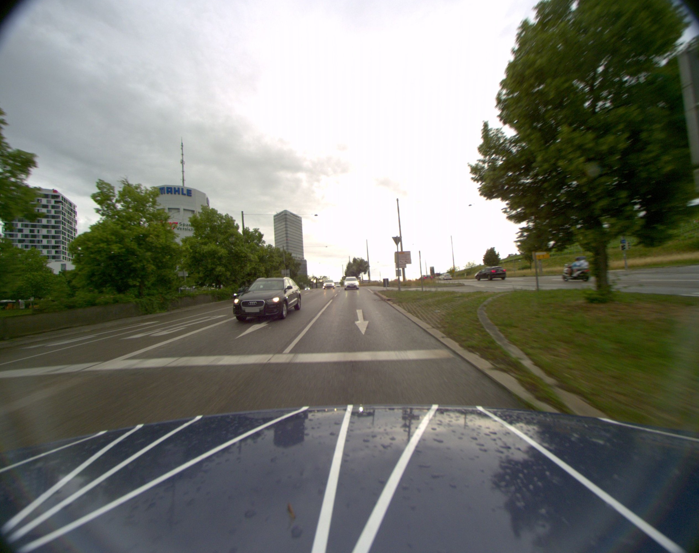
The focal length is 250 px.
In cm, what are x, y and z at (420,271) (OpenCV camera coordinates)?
(494, -30, 1735)

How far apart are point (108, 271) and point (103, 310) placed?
359cm

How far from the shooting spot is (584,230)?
7010 millimetres

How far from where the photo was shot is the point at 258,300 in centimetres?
888

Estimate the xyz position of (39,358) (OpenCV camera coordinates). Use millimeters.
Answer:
(-8144, 2164, 6644)

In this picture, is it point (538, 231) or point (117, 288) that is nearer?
point (538, 231)

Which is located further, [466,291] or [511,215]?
[466,291]

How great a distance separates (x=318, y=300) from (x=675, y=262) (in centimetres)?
3580

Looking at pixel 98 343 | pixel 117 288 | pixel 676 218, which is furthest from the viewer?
pixel 117 288

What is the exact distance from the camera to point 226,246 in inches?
993

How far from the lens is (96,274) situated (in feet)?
46.3

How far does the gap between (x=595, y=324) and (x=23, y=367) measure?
13334 millimetres

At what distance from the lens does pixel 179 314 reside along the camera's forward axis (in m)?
15.2

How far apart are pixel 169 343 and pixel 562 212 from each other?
39.6ft

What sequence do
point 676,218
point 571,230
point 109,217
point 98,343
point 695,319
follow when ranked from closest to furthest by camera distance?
point 695,319, point 676,218, point 571,230, point 98,343, point 109,217

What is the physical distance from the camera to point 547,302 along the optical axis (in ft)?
29.6

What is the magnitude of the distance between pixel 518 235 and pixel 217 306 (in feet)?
64.2

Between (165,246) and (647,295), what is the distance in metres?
22.6

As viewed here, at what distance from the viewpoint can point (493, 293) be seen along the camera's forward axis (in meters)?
13.6

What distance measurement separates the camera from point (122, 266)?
1676 centimetres

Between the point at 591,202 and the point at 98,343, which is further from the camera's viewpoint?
the point at 98,343

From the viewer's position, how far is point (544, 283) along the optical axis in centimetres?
1722

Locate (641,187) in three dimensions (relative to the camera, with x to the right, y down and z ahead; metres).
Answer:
(7.15, -2.16, 6.14)
